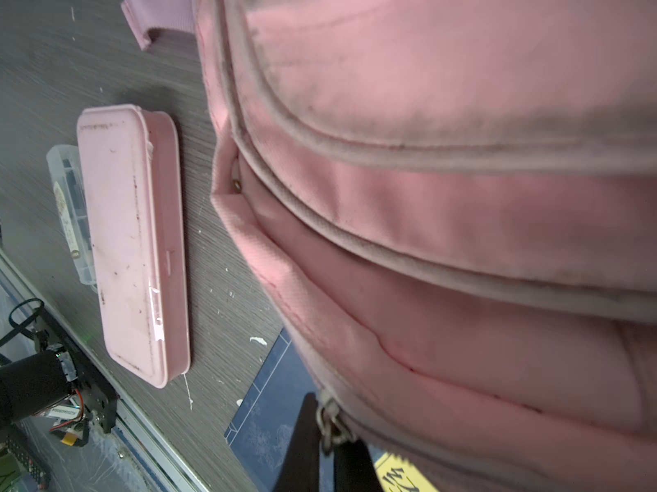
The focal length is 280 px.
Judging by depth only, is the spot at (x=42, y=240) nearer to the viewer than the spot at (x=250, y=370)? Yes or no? no
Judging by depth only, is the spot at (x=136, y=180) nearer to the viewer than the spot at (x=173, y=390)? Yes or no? yes
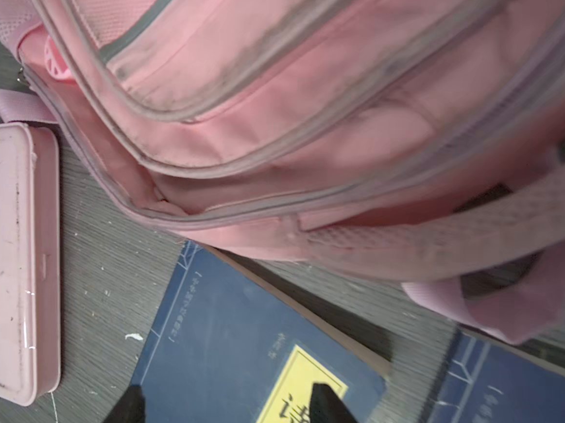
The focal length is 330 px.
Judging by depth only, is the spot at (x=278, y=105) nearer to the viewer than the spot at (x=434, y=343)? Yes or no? yes
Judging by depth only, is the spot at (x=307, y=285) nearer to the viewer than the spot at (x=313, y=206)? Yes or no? no
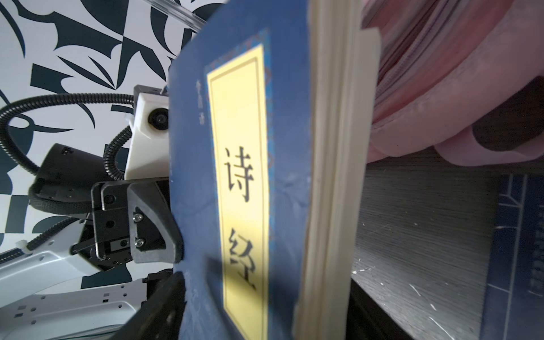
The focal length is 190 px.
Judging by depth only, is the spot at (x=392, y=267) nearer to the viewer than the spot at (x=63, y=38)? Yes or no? yes
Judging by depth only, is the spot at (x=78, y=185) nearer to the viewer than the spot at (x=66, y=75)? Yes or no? yes
